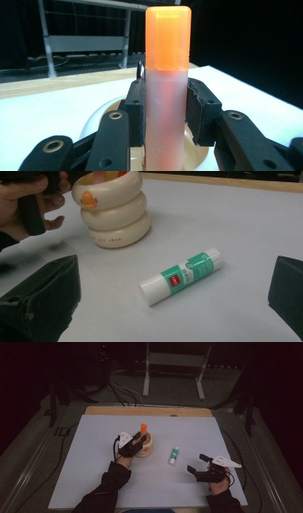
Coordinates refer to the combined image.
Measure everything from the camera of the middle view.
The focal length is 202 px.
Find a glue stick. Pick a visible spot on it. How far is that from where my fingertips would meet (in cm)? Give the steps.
Where the fingertips would meet: at (169, 264), depth ≈ 11.2 cm
Glue stick: at (181, 275), depth ≈ 20.9 cm
Forward = object depth − fingertip depth = 20.9 − 11.2 = 9.7 cm
Right of the fingertips ≈ 2.0 cm
Down from the fingertips ≈ 1.7 cm
Distance = √(forward² + right² + down²) = √(9.7² + 2.0² + 1.7²) = 10.0 cm
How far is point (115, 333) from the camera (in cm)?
19.5
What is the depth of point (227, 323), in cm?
18.0
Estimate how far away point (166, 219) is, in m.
0.35
